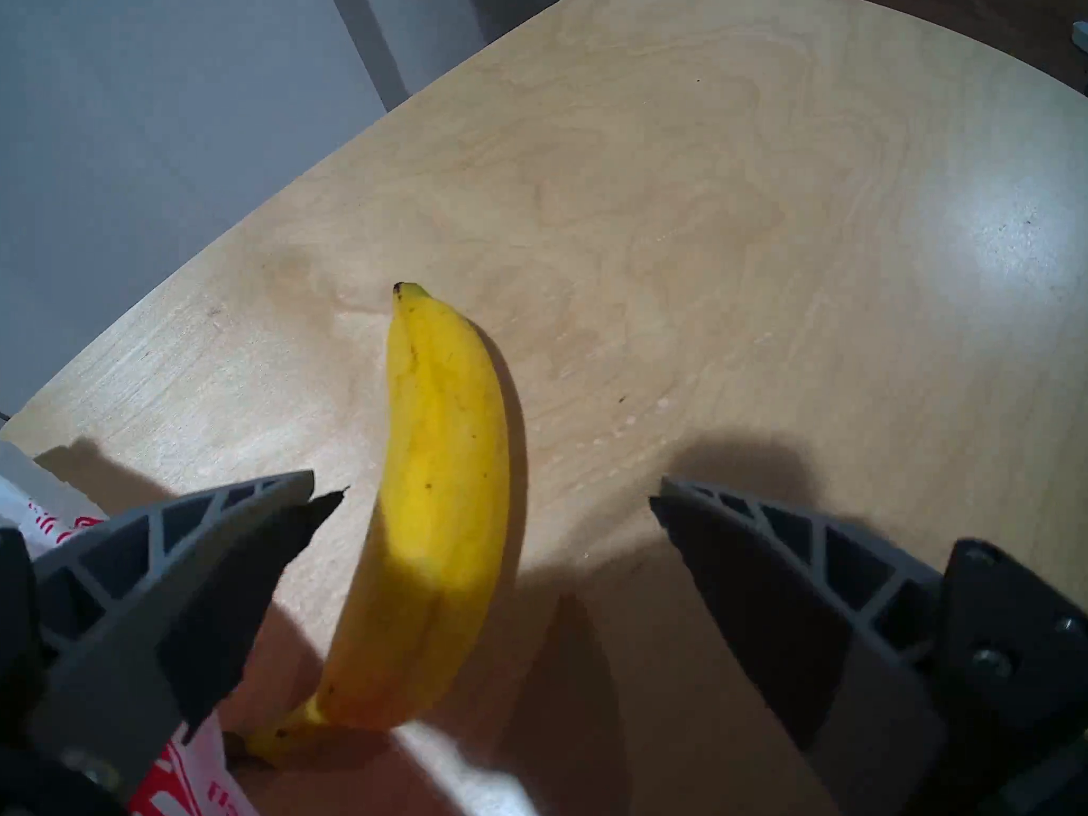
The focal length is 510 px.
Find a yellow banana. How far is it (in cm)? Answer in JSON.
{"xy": [438, 509], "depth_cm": 12.1}
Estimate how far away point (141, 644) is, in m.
0.06
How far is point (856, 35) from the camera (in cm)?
23.1
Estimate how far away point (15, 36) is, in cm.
82.2
